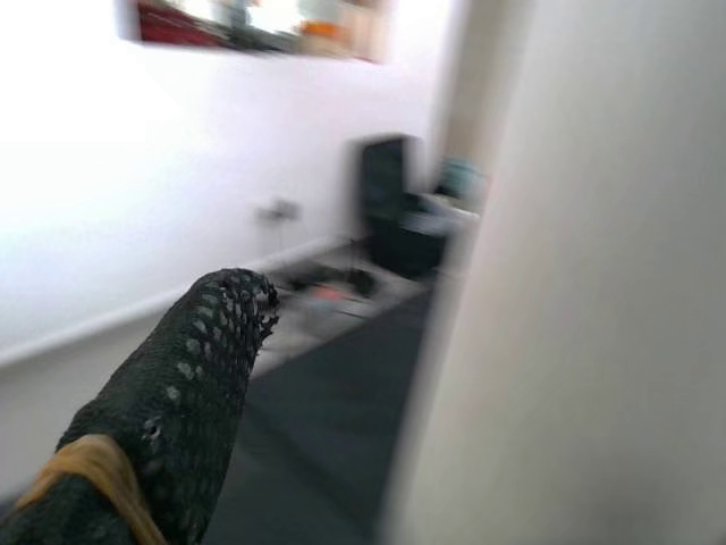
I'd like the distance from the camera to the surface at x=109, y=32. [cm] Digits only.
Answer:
103.0
